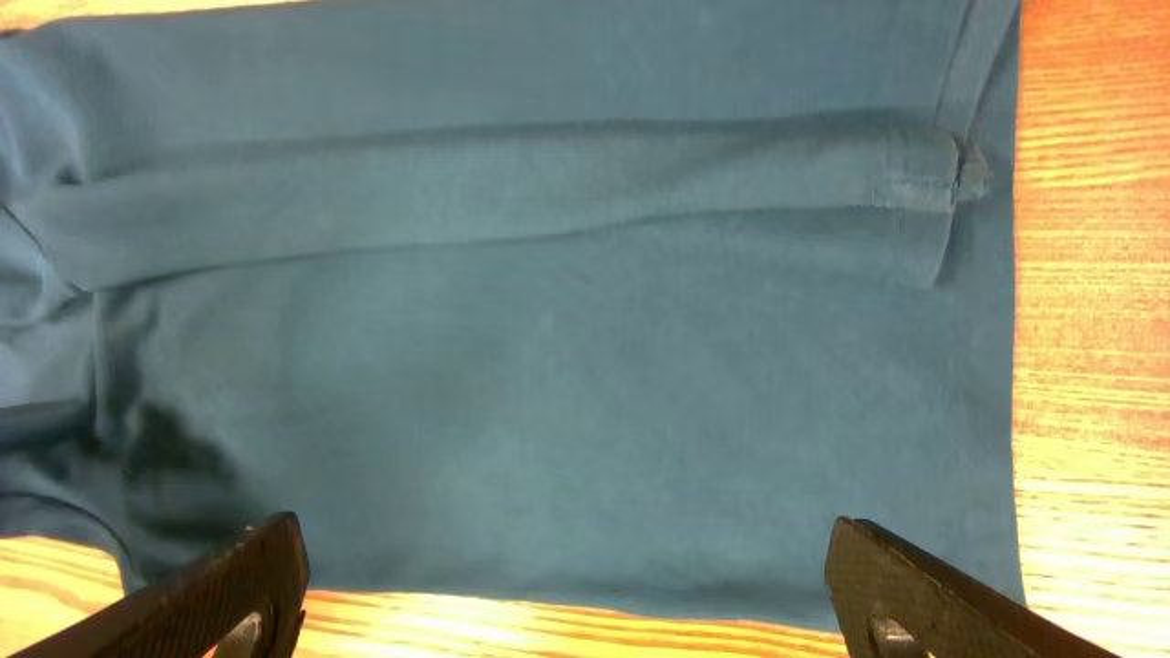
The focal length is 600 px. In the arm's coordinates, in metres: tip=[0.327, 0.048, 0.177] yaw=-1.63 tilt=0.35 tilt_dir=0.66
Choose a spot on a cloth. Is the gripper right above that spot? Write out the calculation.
Cloth: at (509, 282)
Where the gripper would land: (676, 336)
Gap right in the image ≈ -0.082 m
Gap up in the image ≈ 0.022 m
Image right, in the arm's axes = (cos(yaw), sin(yaw)) = (cos(-1.63), sin(-1.63)) = (-0.059, -0.998)
Image up, in the arm's axes = (-sin(yaw), cos(yaw)) = (0.998, -0.059)
Move = gap right * image right + gap up * image up = -0.082 * (-0.059, -0.998) + 0.022 * (0.998, -0.059) = (0.027, 0.081) m
Goal = tip + move = (0.327, 0.048) + (0.027, 0.081) = (0.354, 0.129) m
Length of the move = sqrt(0.027^2 + 0.081^2) = 0.085 m
Lined up (within 0.02 m)? 0.085 >= 0.02, so no
